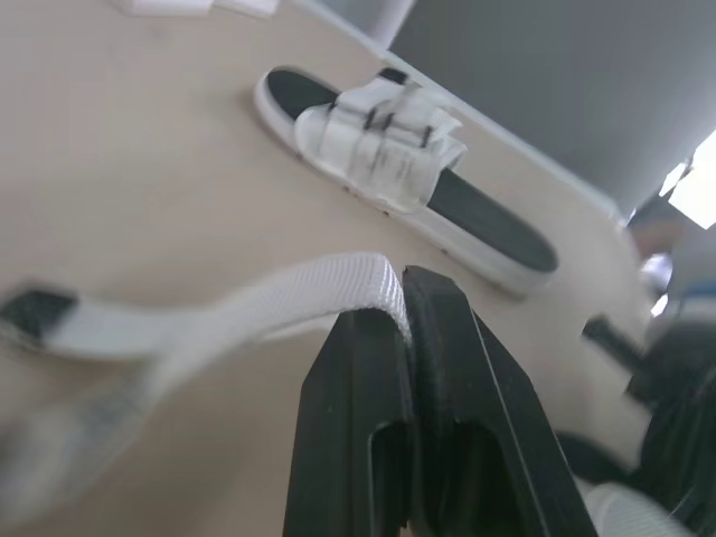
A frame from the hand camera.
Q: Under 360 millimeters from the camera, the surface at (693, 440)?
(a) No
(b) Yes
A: b
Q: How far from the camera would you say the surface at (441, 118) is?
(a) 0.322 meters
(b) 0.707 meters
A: a
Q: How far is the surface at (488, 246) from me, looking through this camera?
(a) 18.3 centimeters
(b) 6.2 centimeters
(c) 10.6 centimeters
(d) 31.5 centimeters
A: d
